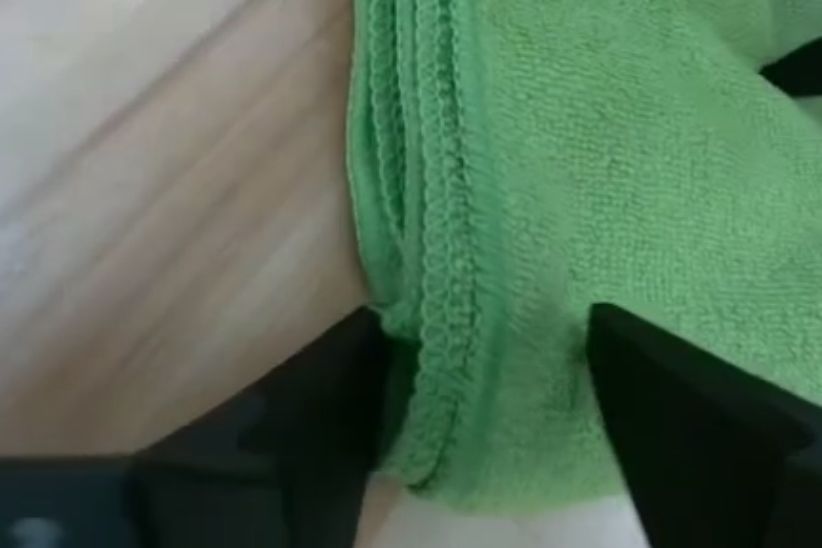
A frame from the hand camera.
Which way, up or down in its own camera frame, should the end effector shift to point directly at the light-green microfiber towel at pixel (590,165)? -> up
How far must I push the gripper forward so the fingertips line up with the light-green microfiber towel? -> ~0.6 inches
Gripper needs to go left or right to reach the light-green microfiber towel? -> right
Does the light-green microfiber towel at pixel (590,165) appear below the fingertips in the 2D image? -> no
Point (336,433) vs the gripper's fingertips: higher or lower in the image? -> lower
